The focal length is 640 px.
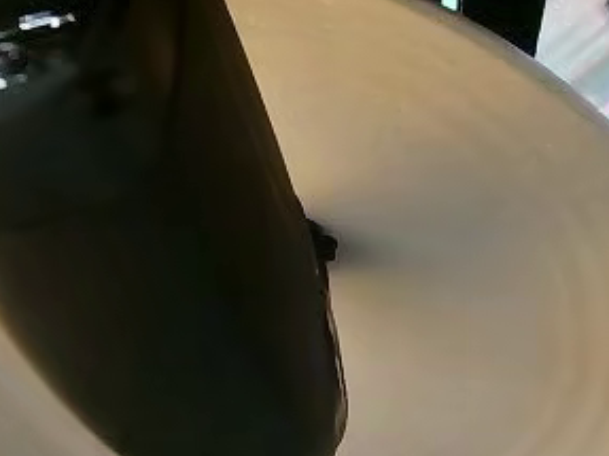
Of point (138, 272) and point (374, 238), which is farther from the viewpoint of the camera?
point (374, 238)

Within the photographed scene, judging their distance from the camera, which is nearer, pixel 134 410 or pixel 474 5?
pixel 134 410

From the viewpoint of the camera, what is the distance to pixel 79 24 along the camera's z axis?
5.1 cm

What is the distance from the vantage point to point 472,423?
15.5 centimetres

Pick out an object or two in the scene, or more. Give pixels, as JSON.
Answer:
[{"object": "plate", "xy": [503, 389]}]

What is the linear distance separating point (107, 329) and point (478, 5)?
0.271ft

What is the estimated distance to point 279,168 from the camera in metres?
0.077

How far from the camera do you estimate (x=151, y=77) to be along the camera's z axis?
0.175 ft

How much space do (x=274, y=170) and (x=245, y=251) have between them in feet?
0.037

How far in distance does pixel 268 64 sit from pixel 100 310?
0.176 ft

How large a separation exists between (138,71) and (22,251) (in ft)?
0.070

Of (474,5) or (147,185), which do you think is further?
(474,5)

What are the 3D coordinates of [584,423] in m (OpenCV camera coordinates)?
(0.060, 0.042, 0.137)

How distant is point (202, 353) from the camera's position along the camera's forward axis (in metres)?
0.070

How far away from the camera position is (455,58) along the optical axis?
8.9 cm

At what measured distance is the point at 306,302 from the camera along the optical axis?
81 mm

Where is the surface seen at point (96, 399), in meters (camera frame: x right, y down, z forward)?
(-0.024, 0.019, 0.074)

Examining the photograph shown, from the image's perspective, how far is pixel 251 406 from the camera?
0.077 meters
